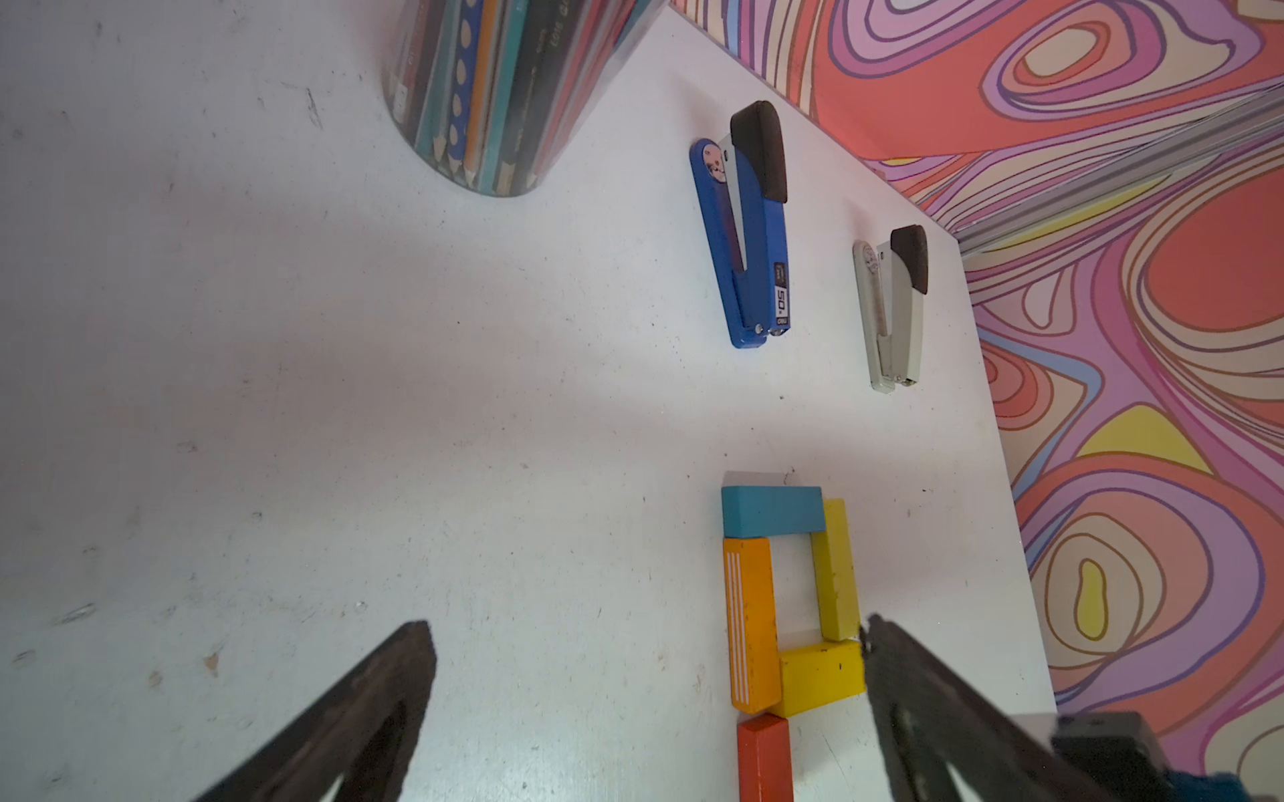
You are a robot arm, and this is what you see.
How much jaw opening does the yellow block @ <746, 555> require?
3.0cm or so.

